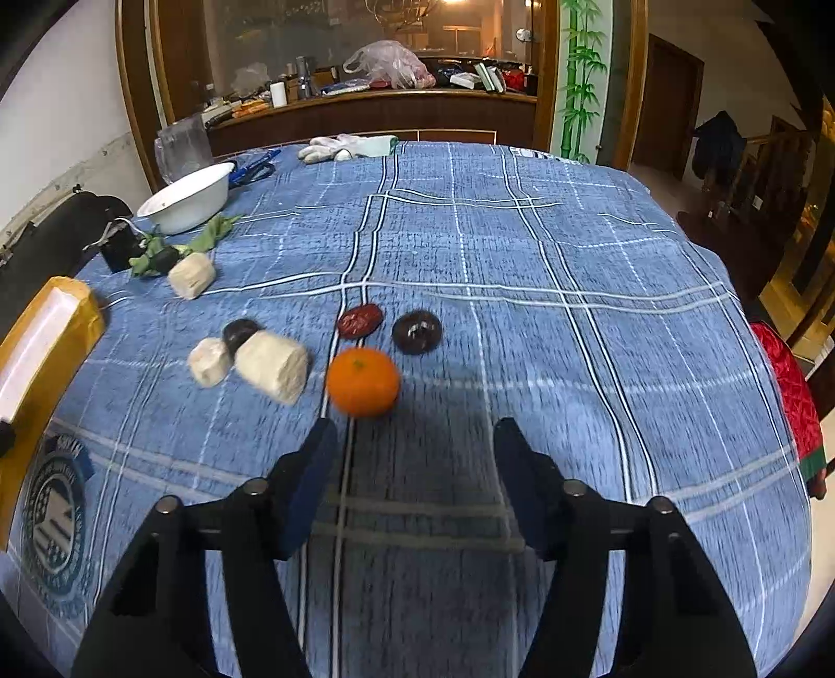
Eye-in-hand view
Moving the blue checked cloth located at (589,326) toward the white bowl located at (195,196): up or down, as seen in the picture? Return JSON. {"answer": "up"}
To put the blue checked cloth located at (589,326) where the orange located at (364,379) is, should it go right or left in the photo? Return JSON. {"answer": "left"}
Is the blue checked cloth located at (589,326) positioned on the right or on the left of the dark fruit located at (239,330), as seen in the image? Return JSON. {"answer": "right"}
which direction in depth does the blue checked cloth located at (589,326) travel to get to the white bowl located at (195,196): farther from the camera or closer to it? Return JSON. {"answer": "farther"}
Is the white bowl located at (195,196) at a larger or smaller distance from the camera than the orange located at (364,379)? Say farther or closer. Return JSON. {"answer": "farther"}
